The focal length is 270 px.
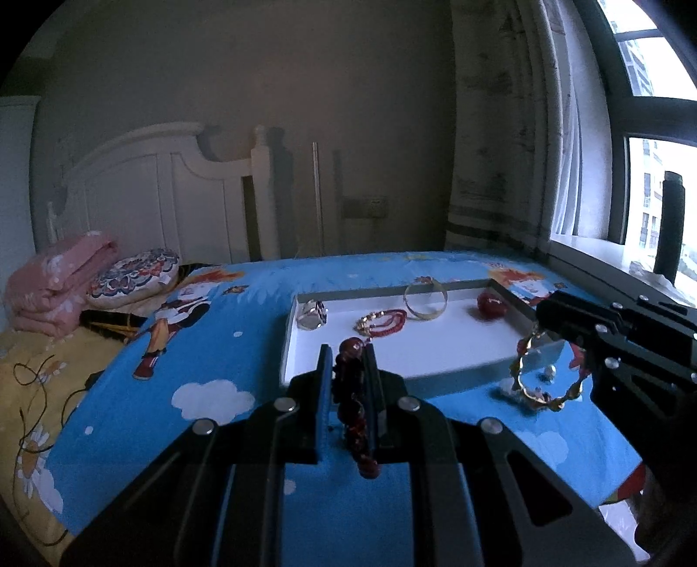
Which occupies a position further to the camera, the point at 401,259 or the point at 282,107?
the point at 282,107

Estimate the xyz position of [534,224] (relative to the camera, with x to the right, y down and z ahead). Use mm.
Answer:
(470, -157, 546)

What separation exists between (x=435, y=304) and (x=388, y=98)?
0.914 m

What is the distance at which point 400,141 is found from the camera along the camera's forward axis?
3.065 feet

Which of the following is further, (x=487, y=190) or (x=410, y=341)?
(x=487, y=190)

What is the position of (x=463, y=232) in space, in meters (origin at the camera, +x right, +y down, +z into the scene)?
(0.368, -0.173, 0.787)

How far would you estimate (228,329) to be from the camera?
1.082 feet

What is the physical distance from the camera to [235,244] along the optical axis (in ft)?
3.292

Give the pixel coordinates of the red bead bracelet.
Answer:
(353,405)

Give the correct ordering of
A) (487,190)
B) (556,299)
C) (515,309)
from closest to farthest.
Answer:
(556,299) → (515,309) → (487,190)

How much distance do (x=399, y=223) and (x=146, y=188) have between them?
1.108 meters

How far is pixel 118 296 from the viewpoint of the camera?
559 millimetres

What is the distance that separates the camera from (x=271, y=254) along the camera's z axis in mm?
1020

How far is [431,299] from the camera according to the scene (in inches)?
14.46

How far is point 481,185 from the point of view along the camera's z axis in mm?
717

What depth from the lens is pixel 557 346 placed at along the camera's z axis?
0.217m

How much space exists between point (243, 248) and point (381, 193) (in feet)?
1.940

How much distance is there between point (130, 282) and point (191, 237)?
42.3 centimetres
